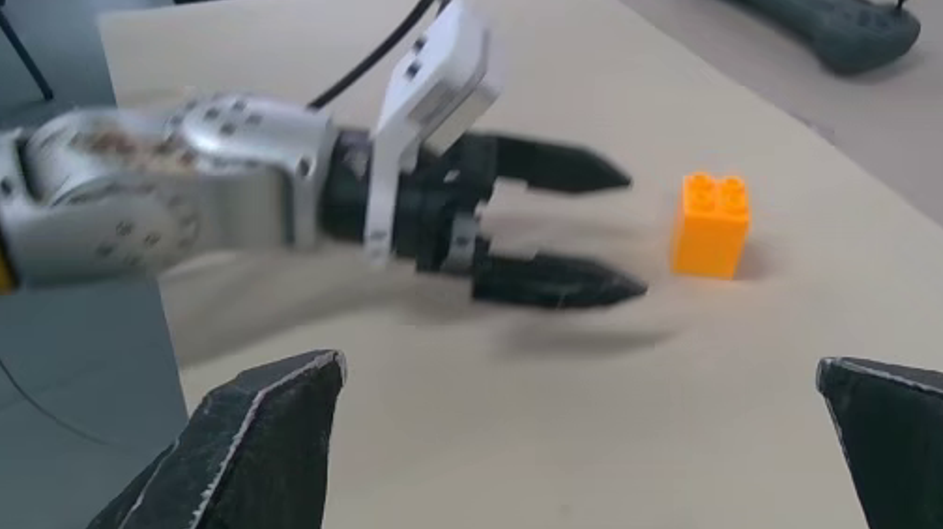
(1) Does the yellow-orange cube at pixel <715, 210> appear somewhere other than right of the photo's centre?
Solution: No
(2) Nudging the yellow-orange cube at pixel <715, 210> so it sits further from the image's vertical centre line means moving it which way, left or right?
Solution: Right
